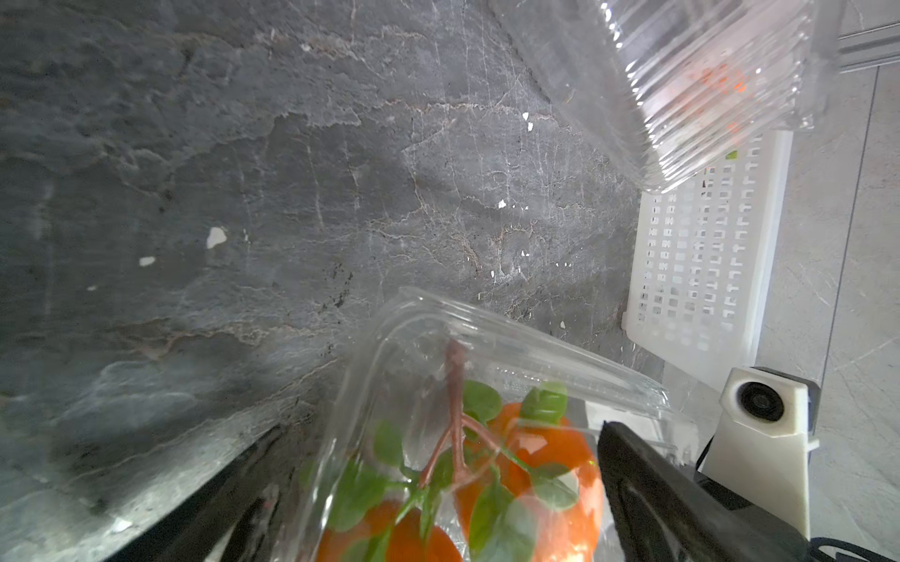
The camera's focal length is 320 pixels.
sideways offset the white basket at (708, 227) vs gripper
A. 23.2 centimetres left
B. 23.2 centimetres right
B
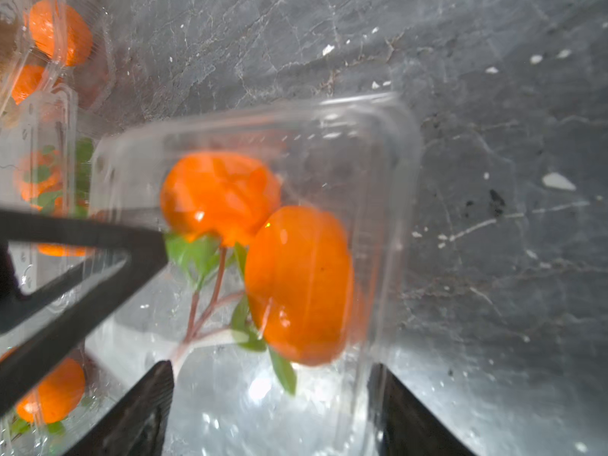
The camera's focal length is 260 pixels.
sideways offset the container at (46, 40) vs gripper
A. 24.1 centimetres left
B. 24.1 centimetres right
A
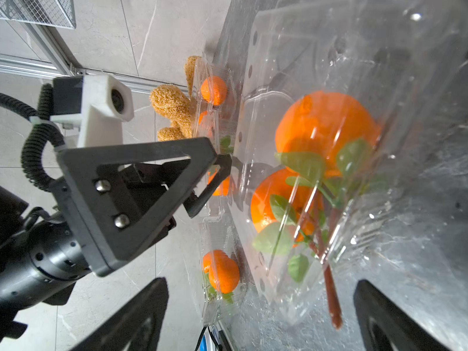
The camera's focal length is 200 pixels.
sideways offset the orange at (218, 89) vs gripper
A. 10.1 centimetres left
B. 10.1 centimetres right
A
